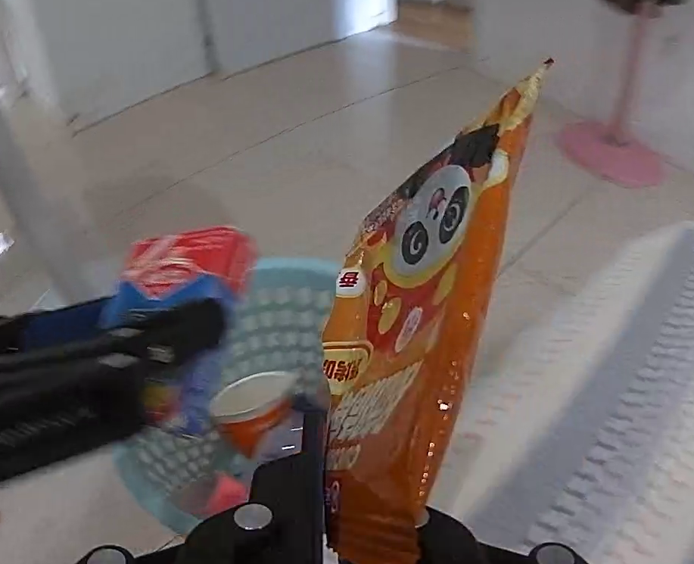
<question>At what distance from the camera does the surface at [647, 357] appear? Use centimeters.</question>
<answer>28.1 centimeters, roughly.</answer>
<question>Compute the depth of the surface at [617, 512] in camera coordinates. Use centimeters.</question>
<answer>Approximately 20.8 centimeters.</answer>
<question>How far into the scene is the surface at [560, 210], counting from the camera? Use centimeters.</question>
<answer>About 107.2 centimeters from the camera.</answer>
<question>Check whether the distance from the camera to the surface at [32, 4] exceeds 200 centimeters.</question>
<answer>No.</answer>
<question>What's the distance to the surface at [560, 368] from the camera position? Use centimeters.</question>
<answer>Close to 28.1 centimeters.</answer>
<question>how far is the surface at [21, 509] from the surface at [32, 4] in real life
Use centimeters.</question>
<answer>My estimate is 161.8 centimeters.</answer>
